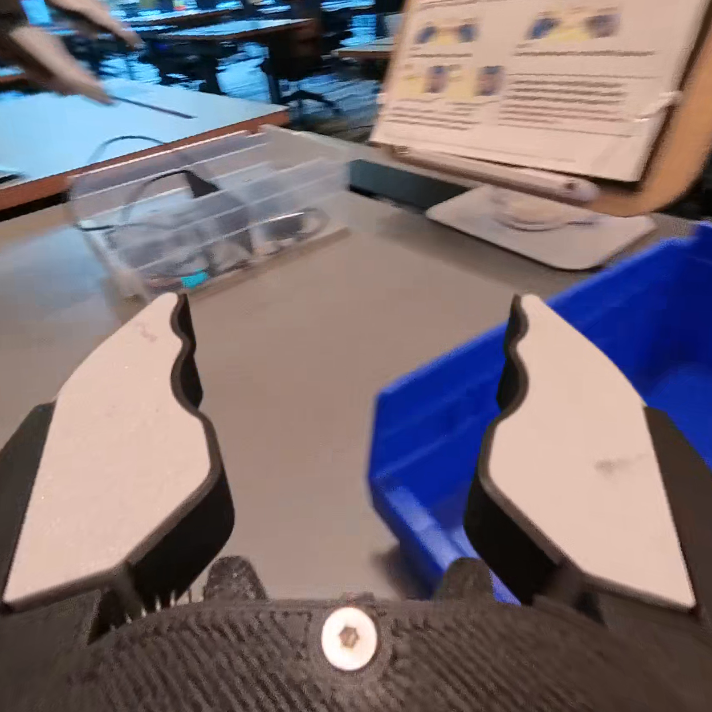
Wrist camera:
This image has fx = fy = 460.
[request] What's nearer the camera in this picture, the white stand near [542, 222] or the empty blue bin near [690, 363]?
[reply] empty blue bin
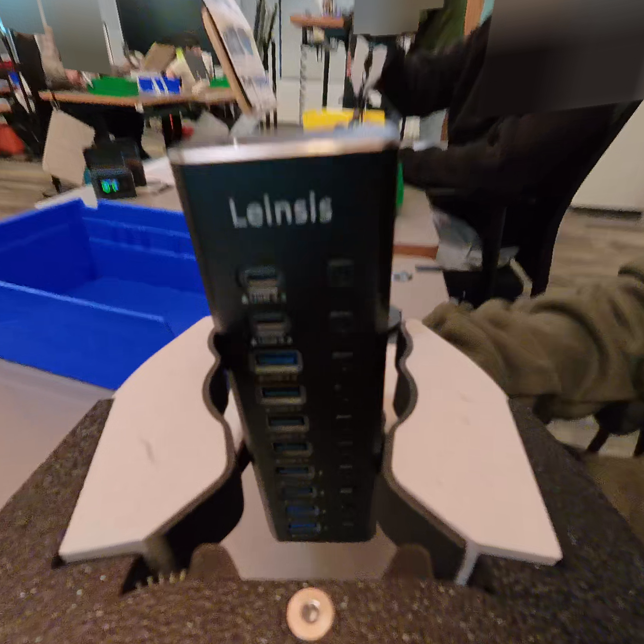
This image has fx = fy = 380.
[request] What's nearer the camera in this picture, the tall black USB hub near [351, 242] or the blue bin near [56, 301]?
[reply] tall black USB hub
